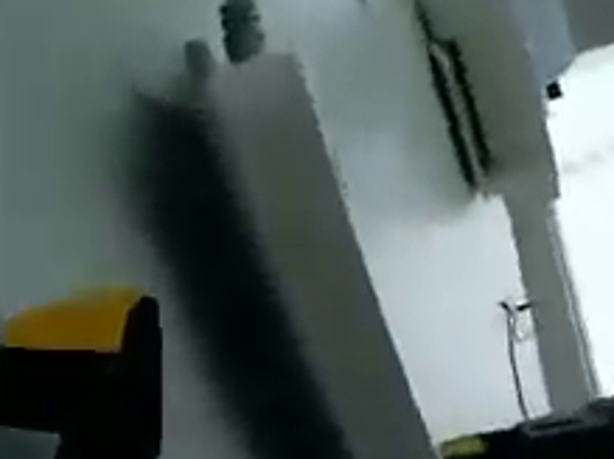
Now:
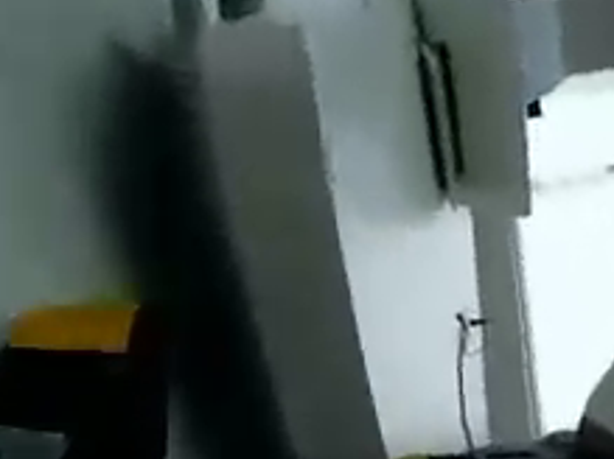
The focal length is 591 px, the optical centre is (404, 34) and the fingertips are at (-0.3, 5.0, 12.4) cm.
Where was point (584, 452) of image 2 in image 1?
out of view
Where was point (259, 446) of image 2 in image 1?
[313, 440]
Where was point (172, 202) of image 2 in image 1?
[207, 225]
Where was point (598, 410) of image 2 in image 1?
out of view
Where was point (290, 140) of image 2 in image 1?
[302, 163]
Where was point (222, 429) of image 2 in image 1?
[280, 429]
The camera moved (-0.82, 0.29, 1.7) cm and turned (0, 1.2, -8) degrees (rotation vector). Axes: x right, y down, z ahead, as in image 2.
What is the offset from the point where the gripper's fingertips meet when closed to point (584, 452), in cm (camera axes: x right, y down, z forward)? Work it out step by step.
In image 1: out of view, so can't triangulate
Estimated depth ≈ 22.1 cm
Right of the camera ≈ 8.6 cm
Down from the camera ≈ 20.0 cm
From the fingertips = (right, down, depth) − fingertips = (8.6, 20.0, 22.1) − (-0.3, 5.0, 12.4) = (8.9, 15.0, 9.7) cm
Between the fingers? no
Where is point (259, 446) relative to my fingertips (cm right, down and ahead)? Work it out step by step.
In image 1: (313, 440)
Lens distortion: too large to triangulate
Estimated depth ≈ 14.9 cm
Right of the camera ≈ -4.6 cm
Down from the camera ≈ 13.0 cm
From the fingertips = (right, down, depth) − fingertips = (-4.6, 13.0, 14.9) − (-0.3, 5.0, 12.4) = (-4.3, 8.0, 2.5) cm
Between the fingers? no
